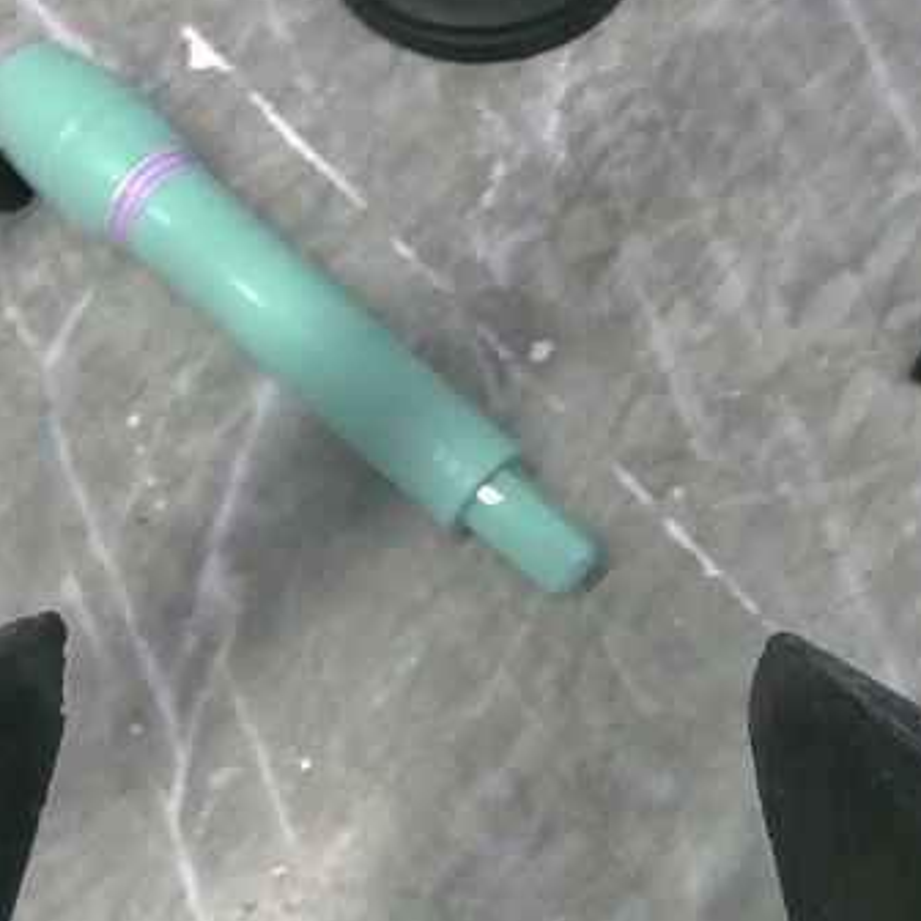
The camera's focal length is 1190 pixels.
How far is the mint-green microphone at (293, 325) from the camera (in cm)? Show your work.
Physical size ≈ 23.6 cm
Edges: (3, 67), (582, 582)
Apparent size = sqrt((582 - 3)^2 + (582 - 67)^2) = 775 px
Depth = focal length * physical size / apparent size = 1190 * 23.6 / 775 = 36.2 cm
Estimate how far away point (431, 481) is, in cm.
32.9
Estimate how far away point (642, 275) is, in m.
0.373
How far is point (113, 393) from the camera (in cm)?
37.1
